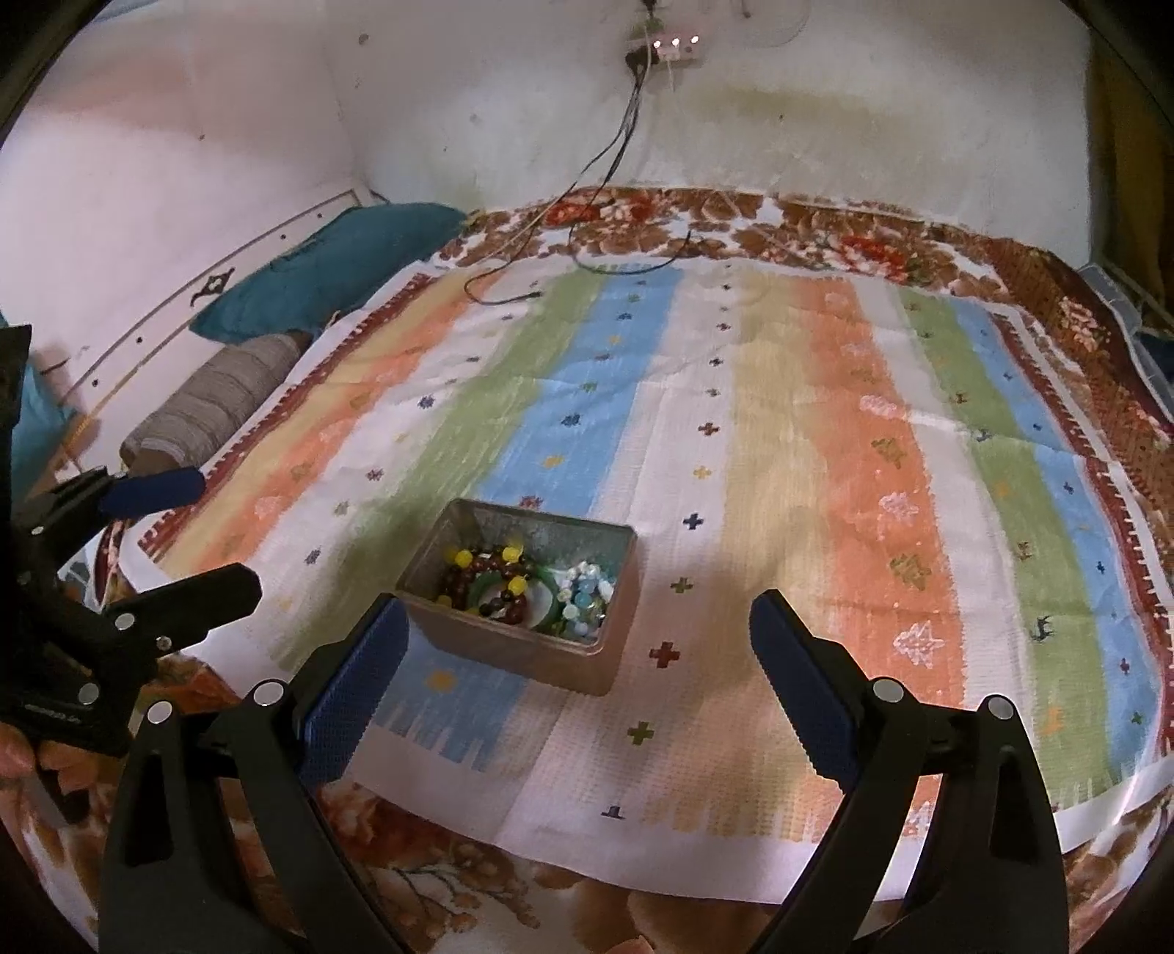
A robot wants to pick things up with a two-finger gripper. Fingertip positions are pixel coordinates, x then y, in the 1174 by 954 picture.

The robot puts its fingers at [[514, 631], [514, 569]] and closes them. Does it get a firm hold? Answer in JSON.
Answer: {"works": false, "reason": "slips"}

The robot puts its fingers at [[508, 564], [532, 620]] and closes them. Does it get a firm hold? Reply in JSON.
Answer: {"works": false, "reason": "blocked"}

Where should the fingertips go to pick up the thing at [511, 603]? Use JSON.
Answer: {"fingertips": [[490, 580], [540, 619]]}

